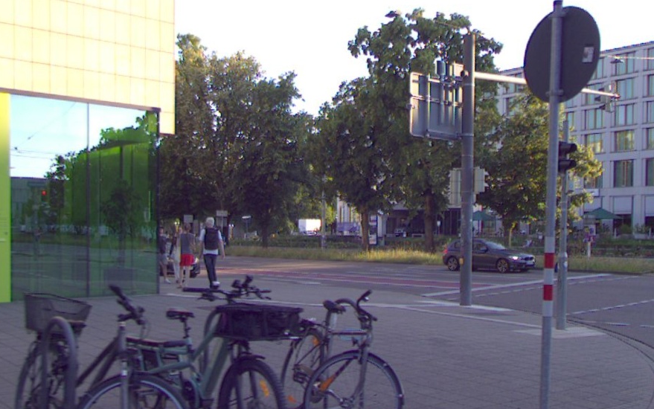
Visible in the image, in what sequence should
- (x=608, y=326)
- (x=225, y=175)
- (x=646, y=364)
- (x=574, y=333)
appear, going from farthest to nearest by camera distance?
(x=225, y=175), (x=608, y=326), (x=574, y=333), (x=646, y=364)

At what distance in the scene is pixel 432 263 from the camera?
36.5 meters

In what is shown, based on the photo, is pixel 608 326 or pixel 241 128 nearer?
pixel 608 326

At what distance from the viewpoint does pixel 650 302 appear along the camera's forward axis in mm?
18152

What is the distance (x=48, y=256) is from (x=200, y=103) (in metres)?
53.2

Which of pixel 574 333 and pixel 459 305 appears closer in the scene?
pixel 574 333

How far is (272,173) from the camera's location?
218 ft

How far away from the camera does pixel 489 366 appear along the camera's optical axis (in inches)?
320

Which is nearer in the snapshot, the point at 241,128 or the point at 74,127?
the point at 74,127

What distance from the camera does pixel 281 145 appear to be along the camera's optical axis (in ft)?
214

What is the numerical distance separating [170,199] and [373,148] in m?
30.6

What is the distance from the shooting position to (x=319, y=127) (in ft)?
185

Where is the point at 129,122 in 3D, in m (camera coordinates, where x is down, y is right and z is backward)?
(-1.65, -4.11, -15.31)

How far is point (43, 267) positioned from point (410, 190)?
1513 inches

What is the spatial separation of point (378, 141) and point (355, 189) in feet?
13.7

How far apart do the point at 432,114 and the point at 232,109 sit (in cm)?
5597

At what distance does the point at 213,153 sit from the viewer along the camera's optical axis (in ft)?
222

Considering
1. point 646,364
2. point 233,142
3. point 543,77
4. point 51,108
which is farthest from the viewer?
point 233,142

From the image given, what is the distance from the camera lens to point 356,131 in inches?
2093

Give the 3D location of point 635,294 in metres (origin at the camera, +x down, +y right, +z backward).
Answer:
(2.35, 8.28, -20.19)

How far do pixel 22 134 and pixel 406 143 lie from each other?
37.9 metres

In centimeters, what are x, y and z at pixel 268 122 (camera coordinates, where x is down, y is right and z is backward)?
(-686, -511, -6449)

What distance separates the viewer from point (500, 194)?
45.5 metres
